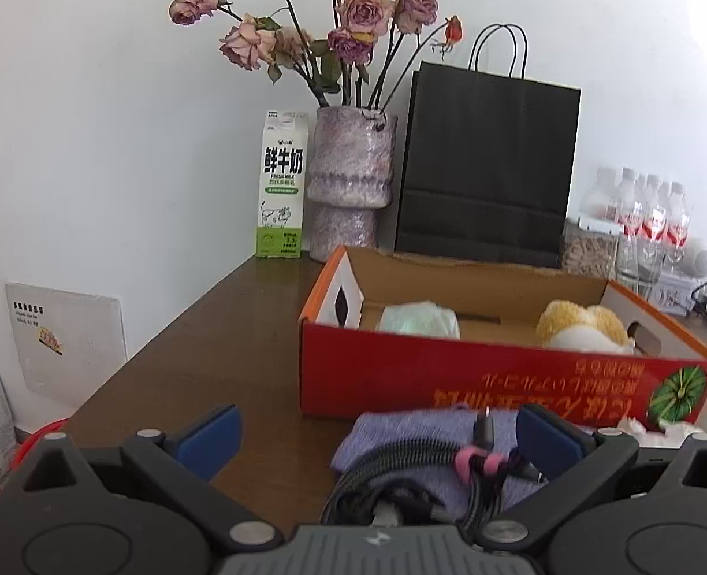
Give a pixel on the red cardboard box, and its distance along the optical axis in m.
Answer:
(499, 376), 0.260 m

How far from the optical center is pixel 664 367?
0.248 metres

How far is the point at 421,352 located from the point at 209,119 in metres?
0.659

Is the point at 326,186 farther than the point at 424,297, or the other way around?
the point at 326,186

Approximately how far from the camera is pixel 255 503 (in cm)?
20.6

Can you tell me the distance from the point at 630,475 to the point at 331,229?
602mm

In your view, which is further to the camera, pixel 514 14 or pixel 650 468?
pixel 514 14

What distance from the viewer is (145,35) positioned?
68.2cm

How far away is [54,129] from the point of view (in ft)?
2.469

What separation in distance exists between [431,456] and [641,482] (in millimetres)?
131

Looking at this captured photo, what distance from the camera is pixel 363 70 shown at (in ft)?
1.771

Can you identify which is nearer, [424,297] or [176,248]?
[424,297]

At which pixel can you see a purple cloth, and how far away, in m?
[413,431], 0.226 m

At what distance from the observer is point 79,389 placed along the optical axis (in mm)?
937

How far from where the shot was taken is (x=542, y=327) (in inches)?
14.91

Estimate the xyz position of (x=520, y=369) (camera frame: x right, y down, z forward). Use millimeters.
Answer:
(106, 52, 257)

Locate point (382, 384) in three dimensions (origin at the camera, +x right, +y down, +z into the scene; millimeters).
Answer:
(18, 62, 269)

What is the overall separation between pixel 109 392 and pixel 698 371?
450mm

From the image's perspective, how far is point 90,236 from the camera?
816 mm
